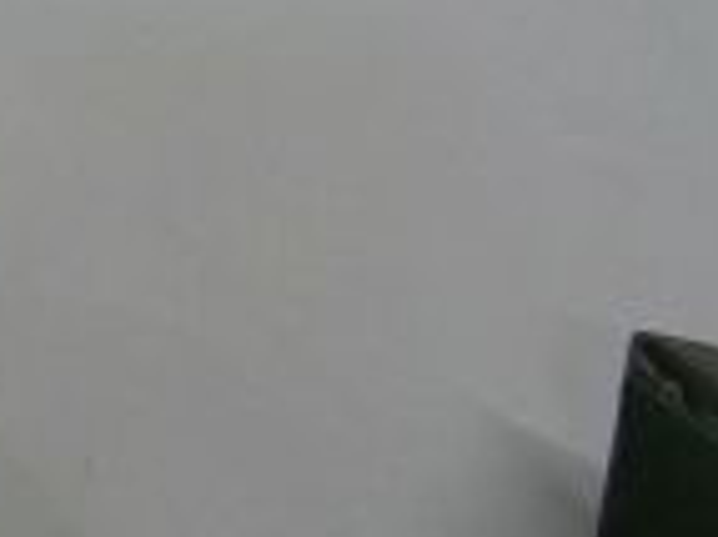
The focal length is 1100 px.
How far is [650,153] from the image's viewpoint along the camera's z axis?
145 millimetres

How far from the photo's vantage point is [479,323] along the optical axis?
0.125 metres

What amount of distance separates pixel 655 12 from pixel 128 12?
0.228 ft

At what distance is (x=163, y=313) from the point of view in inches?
4.63

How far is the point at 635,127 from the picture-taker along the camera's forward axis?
146 mm

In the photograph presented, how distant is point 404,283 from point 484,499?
2.6 centimetres

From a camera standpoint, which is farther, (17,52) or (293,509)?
(17,52)

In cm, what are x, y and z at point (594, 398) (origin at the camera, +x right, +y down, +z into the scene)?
(2.4, 1.4, 12.4)

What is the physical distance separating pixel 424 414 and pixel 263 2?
0.061m

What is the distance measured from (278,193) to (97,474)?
0.041 metres

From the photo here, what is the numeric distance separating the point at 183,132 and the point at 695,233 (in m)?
0.061

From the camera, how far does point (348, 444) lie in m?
0.114

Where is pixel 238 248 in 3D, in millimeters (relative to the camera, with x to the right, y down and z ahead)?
(-14, -2, 124)

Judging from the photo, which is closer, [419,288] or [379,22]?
[419,288]

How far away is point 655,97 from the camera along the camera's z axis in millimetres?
150

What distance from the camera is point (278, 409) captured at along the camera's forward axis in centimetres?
11.4

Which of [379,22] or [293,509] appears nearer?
[293,509]

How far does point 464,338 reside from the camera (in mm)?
124

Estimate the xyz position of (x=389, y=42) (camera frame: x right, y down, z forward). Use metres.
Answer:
(0.003, -0.029, 0.146)

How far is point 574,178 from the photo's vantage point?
14.0cm
